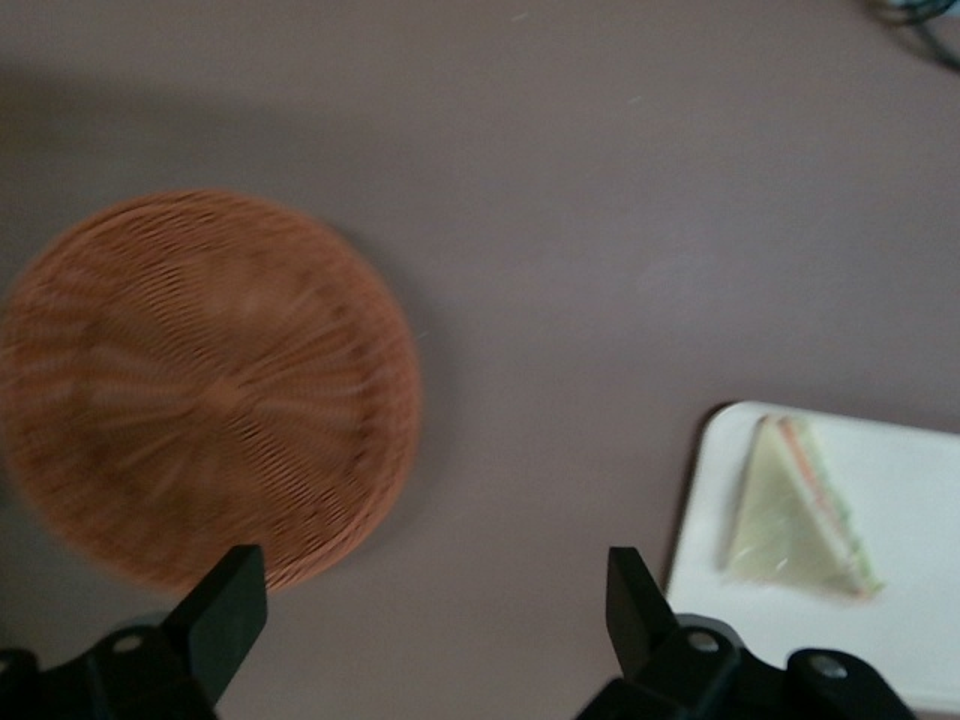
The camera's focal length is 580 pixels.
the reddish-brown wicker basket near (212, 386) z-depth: 44.9 centimetres
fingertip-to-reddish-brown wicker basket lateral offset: 19.7 centimetres to the left
